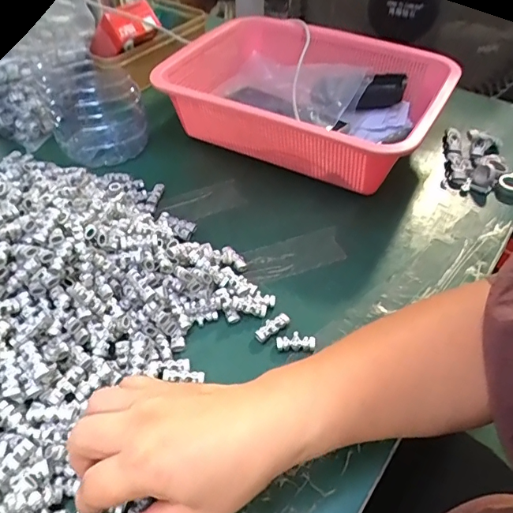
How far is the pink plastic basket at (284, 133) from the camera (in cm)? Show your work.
Opposite edges: (168, 57), (421, 141)
Real size ~ 31.7 cm
Apparent size = sqrt((421 - 168)**2 + (141 - 57)**2) = 267 px
Focal length ~ 460 px
Depth = focal length * real size / apparent size = 460 * 31.7 / 267 = 54.6 cm
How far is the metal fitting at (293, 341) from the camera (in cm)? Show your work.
Opposite edges: (275, 341), (315, 341)
Real size ~ 3.1 cm
Apparent size = 315 - 275 = 40 px
Depth = focal length * real size / apparent size = 460 * 3.1 / 40 = 35.6 cm
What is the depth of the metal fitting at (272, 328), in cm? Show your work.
Opposite edges: (256, 338), (287, 315)
Real size ~ 3.1 cm
Apparent size = sqrt((287 - 256)**2 + (338 - 315)**2) = 39 px
Depth = focal length * real size / apparent size = 460 * 3.1 / 39 = 36.6 cm
